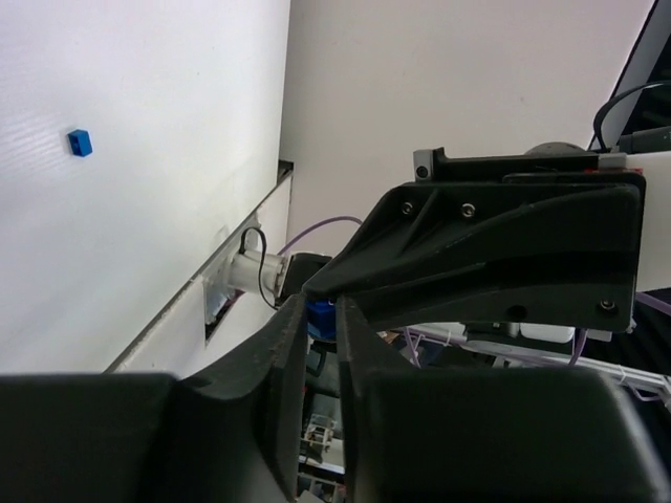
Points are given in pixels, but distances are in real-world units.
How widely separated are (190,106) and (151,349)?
0.262m

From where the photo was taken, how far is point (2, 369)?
26.2 centimetres

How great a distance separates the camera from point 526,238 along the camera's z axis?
0.153 m

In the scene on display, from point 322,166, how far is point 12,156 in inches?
25.69

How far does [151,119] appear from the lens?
36.2 centimetres

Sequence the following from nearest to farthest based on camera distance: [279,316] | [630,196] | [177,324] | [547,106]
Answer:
1. [279,316]
2. [630,196]
3. [177,324]
4. [547,106]

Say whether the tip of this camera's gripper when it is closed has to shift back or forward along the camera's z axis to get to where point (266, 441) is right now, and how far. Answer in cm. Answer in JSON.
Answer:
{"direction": "back", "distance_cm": 7.9}

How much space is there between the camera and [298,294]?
0.144 meters

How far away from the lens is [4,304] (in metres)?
0.253

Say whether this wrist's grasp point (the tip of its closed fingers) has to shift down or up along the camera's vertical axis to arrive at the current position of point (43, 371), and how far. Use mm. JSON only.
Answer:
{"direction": "down", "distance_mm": 69}

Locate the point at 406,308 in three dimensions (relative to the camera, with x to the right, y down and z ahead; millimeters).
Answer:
(25, 22, 157)

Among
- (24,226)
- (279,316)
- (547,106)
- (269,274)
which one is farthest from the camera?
(547,106)

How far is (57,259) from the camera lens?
28.7 centimetres

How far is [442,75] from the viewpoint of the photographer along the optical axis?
738 millimetres

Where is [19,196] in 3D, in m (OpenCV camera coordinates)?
(-0.195, -0.034, 0.247)

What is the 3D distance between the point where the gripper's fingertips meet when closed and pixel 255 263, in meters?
0.485

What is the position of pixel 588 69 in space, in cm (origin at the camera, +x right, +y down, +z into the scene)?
(42.3, -31.0, 69.0)

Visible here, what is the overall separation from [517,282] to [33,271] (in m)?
0.293

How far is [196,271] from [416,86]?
0.517m

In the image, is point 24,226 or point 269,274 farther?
point 269,274

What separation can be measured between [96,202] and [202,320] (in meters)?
0.289

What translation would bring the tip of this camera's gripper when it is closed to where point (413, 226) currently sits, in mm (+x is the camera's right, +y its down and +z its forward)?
(38, -29, 23)

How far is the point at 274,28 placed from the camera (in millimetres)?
615

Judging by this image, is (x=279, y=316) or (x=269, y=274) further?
(x=269, y=274)

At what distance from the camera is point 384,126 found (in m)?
0.799

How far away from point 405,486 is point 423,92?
80.7 cm

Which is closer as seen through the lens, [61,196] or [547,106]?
[61,196]
